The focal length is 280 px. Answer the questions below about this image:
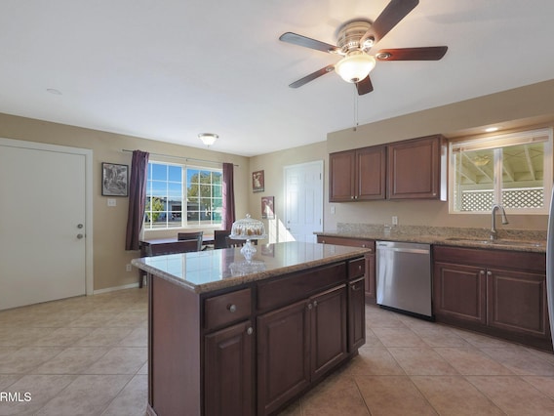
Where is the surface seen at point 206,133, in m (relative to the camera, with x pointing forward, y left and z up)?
(4.20, 1.08, 1.13)

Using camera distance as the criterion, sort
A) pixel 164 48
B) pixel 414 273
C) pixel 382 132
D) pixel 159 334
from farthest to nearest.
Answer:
pixel 382 132 > pixel 414 273 > pixel 164 48 > pixel 159 334

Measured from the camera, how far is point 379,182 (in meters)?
3.68

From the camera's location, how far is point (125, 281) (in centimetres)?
431

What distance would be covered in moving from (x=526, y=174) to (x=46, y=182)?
18.9 feet

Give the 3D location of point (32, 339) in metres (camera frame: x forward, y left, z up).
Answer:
(2.61, 2.33, -1.25)

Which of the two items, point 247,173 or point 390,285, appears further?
point 247,173

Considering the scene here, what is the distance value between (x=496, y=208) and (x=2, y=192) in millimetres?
5708

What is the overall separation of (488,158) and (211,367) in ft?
12.1

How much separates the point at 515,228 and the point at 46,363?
458 cm

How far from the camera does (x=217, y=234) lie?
4315 mm

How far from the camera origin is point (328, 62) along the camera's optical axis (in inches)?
91.1

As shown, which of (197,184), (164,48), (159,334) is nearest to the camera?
(159,334)

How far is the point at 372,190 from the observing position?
12.3 feet

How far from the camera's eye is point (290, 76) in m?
2.50

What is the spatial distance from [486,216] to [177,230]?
4507 mm

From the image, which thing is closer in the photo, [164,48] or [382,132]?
[164,48]

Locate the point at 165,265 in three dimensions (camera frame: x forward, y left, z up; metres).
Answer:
(1.59, 0.65, -0.33)

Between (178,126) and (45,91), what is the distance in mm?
1489

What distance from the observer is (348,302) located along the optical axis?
2157 millimetres

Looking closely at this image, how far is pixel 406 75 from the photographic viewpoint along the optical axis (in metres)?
2.50

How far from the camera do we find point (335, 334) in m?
2.03
